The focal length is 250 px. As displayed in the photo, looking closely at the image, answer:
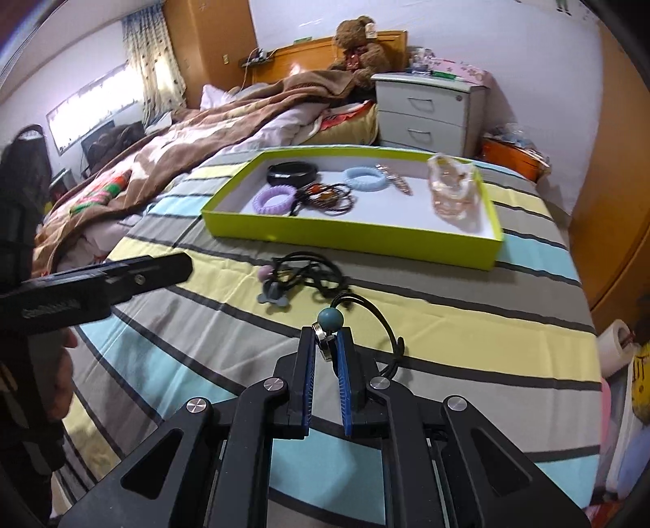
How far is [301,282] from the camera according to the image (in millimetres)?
192

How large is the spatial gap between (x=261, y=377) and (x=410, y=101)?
1023mm

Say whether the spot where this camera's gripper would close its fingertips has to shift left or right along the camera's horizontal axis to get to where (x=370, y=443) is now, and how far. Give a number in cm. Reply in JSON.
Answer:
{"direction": "right", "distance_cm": 2.5}

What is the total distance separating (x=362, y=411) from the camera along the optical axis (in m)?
0.070

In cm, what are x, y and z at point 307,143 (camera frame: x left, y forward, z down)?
(5.5, 80.0, -45.5)

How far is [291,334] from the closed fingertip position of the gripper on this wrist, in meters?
0.043

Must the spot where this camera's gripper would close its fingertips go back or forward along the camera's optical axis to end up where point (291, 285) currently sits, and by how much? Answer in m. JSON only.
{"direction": "forward", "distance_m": 0.058}

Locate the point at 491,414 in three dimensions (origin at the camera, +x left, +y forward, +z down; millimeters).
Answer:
(-100, 106, 85)

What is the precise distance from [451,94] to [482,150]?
35.2cm

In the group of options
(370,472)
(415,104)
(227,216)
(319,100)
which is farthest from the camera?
(319,100)

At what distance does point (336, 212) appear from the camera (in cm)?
24.5

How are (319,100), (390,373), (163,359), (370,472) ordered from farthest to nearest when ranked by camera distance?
(319,100), (163,359), (390,373), (370,472)

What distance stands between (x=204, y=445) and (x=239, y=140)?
0.815 metres

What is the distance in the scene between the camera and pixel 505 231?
203mm

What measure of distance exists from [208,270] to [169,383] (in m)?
0.111

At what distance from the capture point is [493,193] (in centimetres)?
24.7

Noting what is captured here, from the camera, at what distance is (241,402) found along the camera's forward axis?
0.218ft

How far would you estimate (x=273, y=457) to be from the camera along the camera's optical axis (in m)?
0.111

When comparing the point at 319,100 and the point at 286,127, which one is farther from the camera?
the point at 319,100

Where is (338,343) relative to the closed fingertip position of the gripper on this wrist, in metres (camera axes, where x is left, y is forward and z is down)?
(-0.006, -0.021, -0.005)

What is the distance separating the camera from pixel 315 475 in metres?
0.103

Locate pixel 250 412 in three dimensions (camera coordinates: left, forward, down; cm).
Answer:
(2.1, 6.2, 4.1)

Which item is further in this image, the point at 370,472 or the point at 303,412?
the point at 370,472

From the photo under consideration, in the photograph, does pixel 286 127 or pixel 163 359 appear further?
pixel 286 127

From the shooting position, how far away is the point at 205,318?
18.3cm

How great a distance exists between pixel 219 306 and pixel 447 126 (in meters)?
0.963

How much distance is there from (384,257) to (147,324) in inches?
8.65
